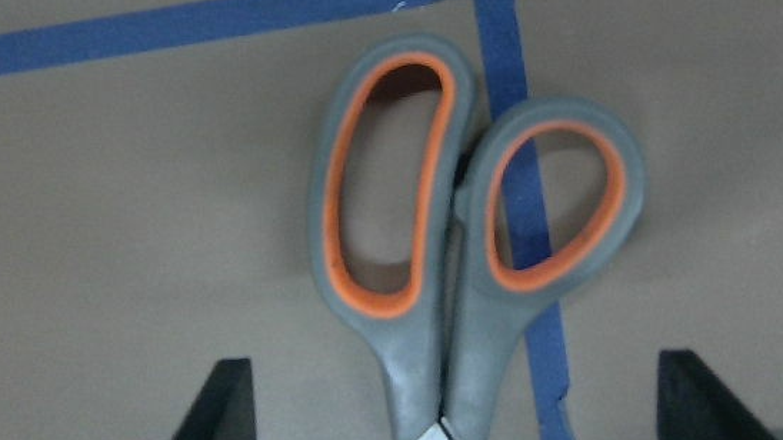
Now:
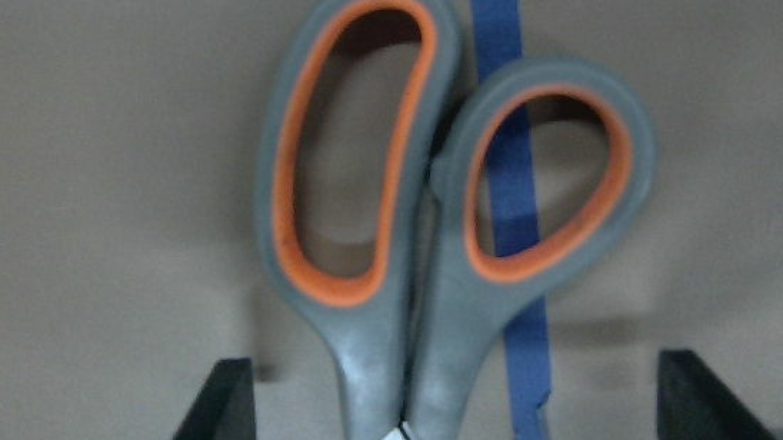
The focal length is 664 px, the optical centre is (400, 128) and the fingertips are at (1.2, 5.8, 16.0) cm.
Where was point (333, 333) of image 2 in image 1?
[378, 342]
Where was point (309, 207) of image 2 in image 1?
[353, 234]
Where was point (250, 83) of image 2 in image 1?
[299, 132]
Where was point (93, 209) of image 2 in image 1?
[167, 243]
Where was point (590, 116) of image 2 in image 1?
[588, 145]
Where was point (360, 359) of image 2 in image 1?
[403, 363]
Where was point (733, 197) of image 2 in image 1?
[716, 209]
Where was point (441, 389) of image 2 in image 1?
[473, 387]
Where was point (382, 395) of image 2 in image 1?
[422, 394]
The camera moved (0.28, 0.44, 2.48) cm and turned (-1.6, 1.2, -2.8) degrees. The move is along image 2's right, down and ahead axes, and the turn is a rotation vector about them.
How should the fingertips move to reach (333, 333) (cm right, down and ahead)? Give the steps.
Match in image 1: (378, 342)
Lens distortion: small
Without the rotation = (378, 342) rotated by (1.6, -1.2, 2.8) degrees = (354, 320)
Disparity in x = 354 - 333 = 21 px
Pixels from centre = 354 - 400 = -46 px
Depth = (focal length · move right - pixels from centre · move ahead) / disparity = (664 · 0.28 - (-46) · 2.48) / 21 = (185.92 - (-114.08)) / 21 = 300 / 21 = 14.3 cm
Right of the camera = (x - centre x) · depth / focal length = (333 - 400) · 14.3 / 664 = -1.4 cm
Down from the camera = (y - centre y) · depth / focal length = (333 - 128) · 14.3 / 664 = 4.4 cm
Offset = (right, down, depth) - fingertips = (-1.4, 4.4, 14.3) - (1.2, 5.8, 16.0) = (-2.6, -1.4, -1.7) cm
Between the fingers? maybe
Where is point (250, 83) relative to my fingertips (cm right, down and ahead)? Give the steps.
Match in image 1: (299, 132)
Lens distortion: small
Without the rotation = (299, 132) rotated by (1.6, -1.2, 2.8) degrees = (285, 108)
Disparity in x = 285 - 250 = 35 px
Pixels from centre = 285 - 400 = -115 px
Depth = (focal length · move right - pixels from centre · move ahead) / disparity = (664 · 0.28 - (-115) · 2.48) / 35 = (185.92 - (-285.2)) / 35 = 471.12 / 35 = 13.5 cm
Right of the camera = (x - centre x) · depth / focal length = (250 - 400) · 13.5 / 664 = -3.0 cm
Down from the camera = (y - centre y) · depth / focal length = (83 - 128) · 13.5 / 664 = -0.9 cm
Offset = (right, down, depth) - fingertips = (-3.0, -0.9, 13.5) - (1.2, 5.8, 16.0) = (-4.2, -6.7, -2.5) cm
Between the fingers? no
